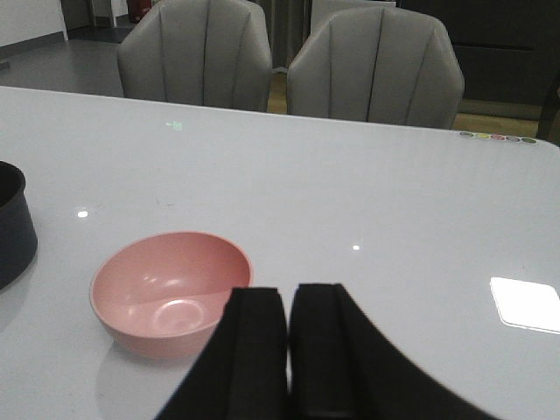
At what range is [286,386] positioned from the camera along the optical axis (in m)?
0.080

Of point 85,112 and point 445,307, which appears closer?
point 445,307

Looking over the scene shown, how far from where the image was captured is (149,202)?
1.917ft

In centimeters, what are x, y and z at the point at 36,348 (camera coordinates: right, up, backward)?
(-20.7, -12.8, -37.3)

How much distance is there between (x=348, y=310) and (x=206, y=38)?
4.564 ft

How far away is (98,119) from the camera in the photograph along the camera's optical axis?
83.8 centimetres

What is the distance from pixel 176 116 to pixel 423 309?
0.621 metres

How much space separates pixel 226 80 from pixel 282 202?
86.8 cm

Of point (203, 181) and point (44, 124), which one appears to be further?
point (44, 124)

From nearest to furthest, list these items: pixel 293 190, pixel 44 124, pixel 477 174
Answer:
pixel 293 190
pixel 477 174
pixel 44 124

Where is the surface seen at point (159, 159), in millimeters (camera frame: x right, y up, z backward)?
(-191, 65, -700)

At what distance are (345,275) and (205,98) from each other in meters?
1.079

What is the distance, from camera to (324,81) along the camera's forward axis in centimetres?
124.8

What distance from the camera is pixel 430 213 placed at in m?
0.584

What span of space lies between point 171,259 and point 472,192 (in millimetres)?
448

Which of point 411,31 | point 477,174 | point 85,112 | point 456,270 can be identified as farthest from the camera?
point 411,31

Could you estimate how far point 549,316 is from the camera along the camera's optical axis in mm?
427

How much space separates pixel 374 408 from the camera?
68 mm

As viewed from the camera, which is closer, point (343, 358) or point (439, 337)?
point (343, 358)

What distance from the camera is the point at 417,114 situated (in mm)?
1213

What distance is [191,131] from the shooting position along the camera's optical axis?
0.804 meters

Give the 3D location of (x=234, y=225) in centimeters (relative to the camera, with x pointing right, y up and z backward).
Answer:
(-5.5, -3.2, -54.4)

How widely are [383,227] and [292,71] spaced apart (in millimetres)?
768
